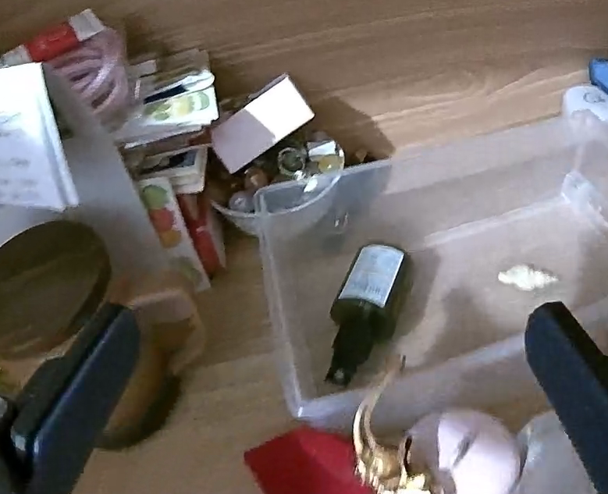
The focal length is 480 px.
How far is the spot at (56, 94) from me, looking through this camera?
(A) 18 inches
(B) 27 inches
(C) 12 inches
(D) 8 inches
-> D
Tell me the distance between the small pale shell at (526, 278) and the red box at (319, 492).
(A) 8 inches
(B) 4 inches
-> A
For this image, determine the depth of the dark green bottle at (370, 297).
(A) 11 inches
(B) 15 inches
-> A
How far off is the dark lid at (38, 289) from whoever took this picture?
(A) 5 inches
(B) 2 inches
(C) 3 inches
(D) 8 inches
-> D
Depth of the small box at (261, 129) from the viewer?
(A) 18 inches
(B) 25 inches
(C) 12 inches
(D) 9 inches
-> C
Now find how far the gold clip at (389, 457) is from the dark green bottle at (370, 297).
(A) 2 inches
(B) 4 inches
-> B
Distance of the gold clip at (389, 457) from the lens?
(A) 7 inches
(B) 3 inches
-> A
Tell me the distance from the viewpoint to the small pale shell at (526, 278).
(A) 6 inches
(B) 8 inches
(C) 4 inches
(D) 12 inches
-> D
